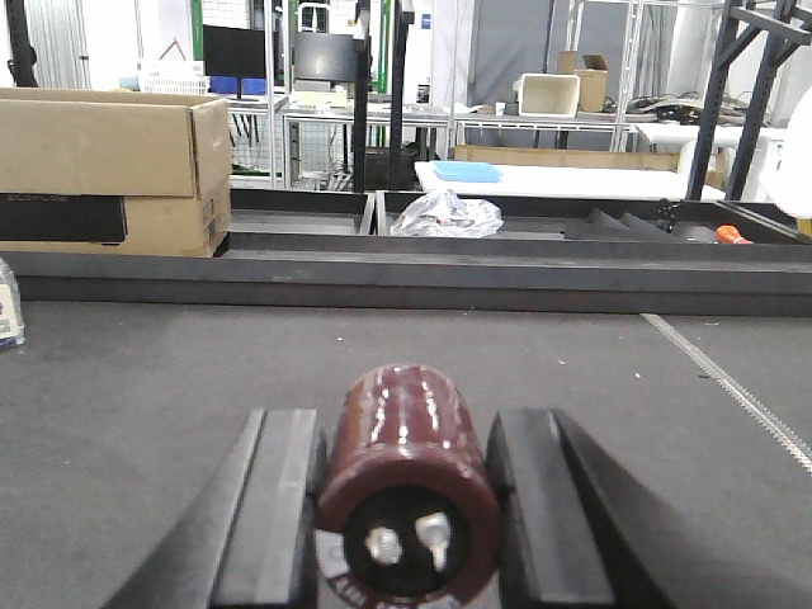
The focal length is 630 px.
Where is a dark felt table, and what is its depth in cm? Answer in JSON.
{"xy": [152, 393], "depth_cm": 71.6}
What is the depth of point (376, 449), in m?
0.094
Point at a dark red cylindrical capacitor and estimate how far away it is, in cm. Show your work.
Location: (406, 456)
Edge pixels: (322, 486), (491, 486)
Apparent size = 491 - 322 = 169 px
Actual size: about 2.5 cm
Depth = focal length * actual size / apparent size = 630 * 2.5 / 169 = 9.3 cm
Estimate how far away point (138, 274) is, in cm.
93.1
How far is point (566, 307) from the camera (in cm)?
97.9
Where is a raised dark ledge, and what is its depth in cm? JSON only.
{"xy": [406, 273], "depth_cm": 94.4}
